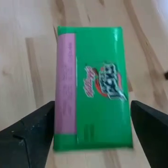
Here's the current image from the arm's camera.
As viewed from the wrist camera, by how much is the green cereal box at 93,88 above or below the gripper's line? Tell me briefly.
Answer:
Move 1.0in up.
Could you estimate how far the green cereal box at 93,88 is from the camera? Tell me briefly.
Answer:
Its depth is about 3.2in.
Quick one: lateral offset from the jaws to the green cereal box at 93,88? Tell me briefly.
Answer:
It comes to 0.2in left.
